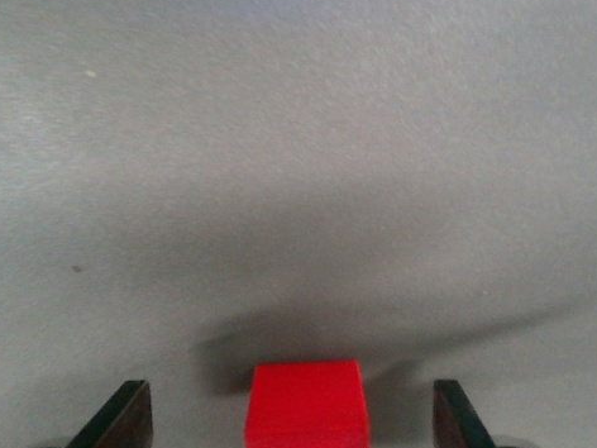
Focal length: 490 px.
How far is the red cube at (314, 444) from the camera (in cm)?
12.6
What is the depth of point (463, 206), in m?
0.150
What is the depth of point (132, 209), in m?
0.148
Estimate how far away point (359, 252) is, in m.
0.153
